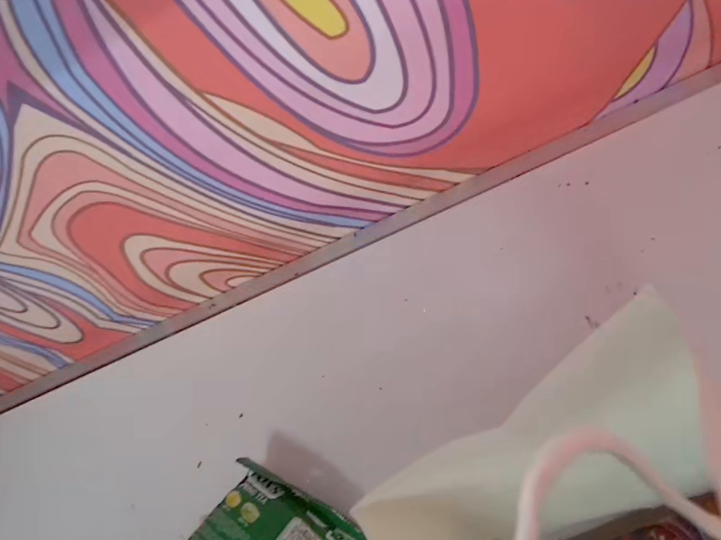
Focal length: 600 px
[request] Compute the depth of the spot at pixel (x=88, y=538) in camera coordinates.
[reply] 26 in
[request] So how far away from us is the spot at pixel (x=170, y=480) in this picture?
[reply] 25 in
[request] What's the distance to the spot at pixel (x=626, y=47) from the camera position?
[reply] 19 in
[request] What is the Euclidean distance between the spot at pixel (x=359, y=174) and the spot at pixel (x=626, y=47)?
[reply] 10 in
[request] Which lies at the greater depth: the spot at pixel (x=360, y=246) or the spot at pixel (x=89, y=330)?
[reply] the spot at pixel (x=89, y=330)
